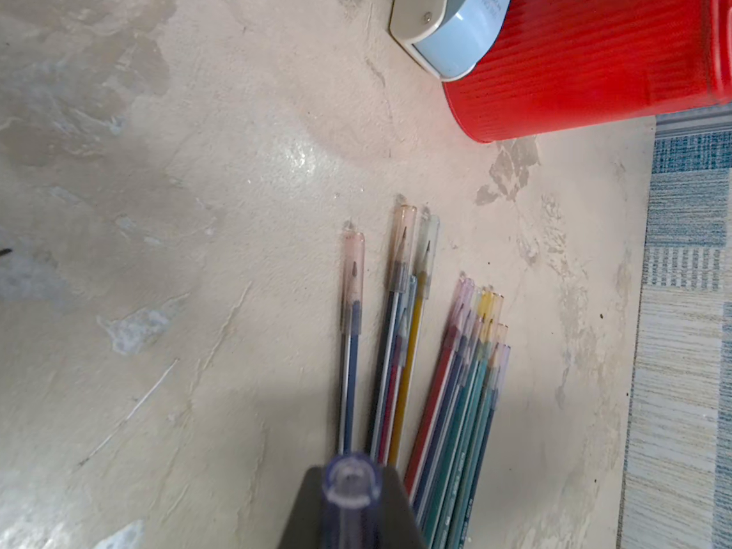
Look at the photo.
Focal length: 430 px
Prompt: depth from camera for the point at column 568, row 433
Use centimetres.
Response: 47.0 centimetres

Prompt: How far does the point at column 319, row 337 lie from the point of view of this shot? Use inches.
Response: 8.0 inches

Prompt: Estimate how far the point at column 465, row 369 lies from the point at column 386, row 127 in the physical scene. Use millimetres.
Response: 159 millimetres

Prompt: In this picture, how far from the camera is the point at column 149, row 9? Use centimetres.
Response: 14.0 centimetres

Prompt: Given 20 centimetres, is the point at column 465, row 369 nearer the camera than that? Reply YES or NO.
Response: NO

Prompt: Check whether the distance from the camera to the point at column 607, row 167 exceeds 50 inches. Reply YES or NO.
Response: NO

